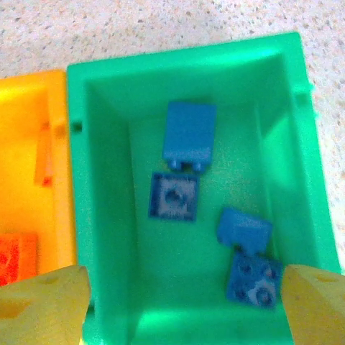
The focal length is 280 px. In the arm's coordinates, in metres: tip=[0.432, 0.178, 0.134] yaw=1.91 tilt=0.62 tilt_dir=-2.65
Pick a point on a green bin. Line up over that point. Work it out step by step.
Green bin: pixel (302, 143)
Spot straight below the gripper: (201, 246)
Offset right in the picture: about 0.052 m
Offset up in the picture: about 0.054 m
Picture right, in the arm's axes = (cos(yaw), sin(yaw)) = (cos(1.91), sin(1.91)) = (-0.333, 0.943)
Picture up, in the arm's axes = (-sin(yaw), cos(yaw)) = (-0.943, -0.333)
Move = offset right * picture right + offset up * picture up = 0.052 * (-0.333, 0.943) + 0.054 * (-0.943, -0.333) = (-0.068, 0.031) m
New position = tip + move = (0.432, 0.178) + (-0.068, 0.031) = (0.364, 0.209) m
Distance to move = sqrt((-0.068)^2 + 0.031^2) = 0.075 m
Lined up before moving (within 0.02 m)? 0.075 >= 0.02, so no
